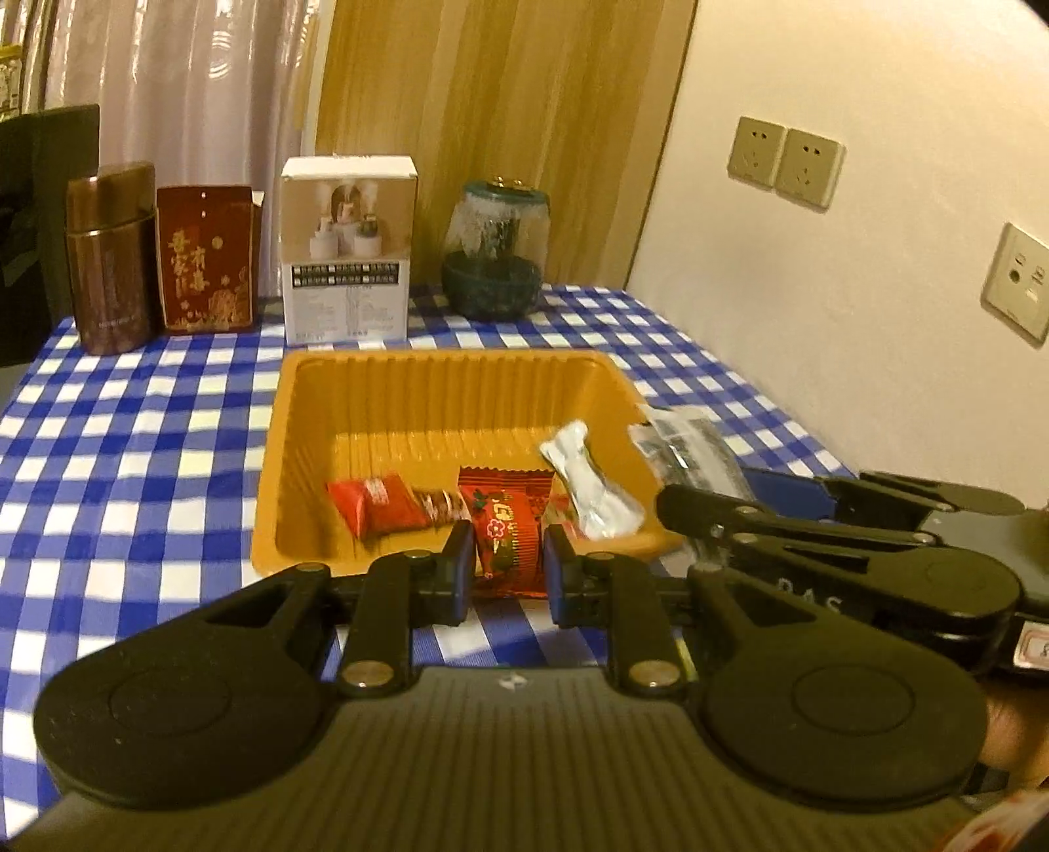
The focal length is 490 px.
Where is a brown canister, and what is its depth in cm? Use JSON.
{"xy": [111, 240], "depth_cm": 33.7}
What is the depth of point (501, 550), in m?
0.15
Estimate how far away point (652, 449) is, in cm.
20.5
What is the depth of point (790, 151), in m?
0.46
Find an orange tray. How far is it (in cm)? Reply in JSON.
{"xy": [351, 415], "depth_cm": 37.3}
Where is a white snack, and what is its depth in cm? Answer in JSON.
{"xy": [606, 510], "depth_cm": 32.0}
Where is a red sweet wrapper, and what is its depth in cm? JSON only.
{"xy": [504, 501], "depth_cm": 16.0}
